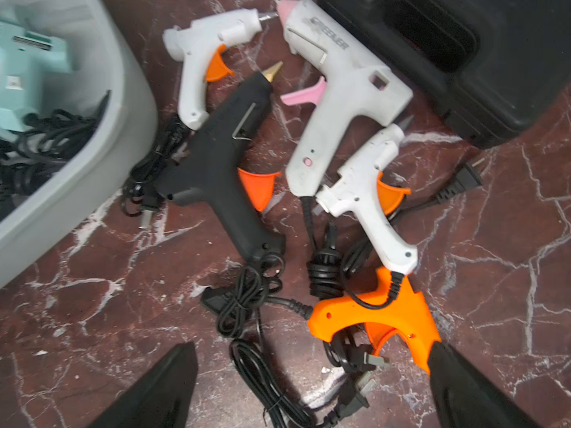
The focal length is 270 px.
the pink trigger at (307,94) L-R distance from jaws:
Left by 0.5 cm
lateral and vertical end effector move to the black hard case at (471,34):
Right by 13.4 cm; up by 10.8 cm
the pink trigger at (307,94) vertical alignment error from the gripper axis, hand camera:
Up by 6.2 cm
